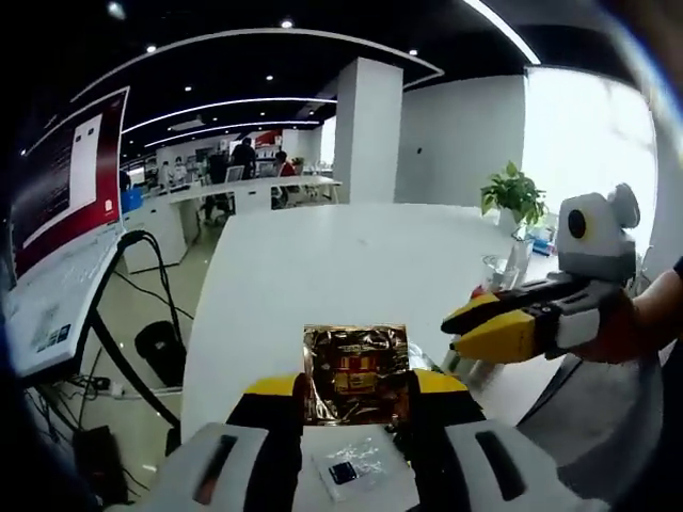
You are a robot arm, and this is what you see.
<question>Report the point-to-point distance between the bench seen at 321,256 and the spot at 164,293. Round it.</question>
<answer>about 1.92 meters</answer>
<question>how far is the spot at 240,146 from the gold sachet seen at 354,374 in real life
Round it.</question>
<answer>about 4.38 meters</answer>
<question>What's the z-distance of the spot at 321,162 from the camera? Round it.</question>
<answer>about 4.95 meters</answer>
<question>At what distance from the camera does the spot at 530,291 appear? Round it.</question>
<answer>about 0.12 meters</answer>
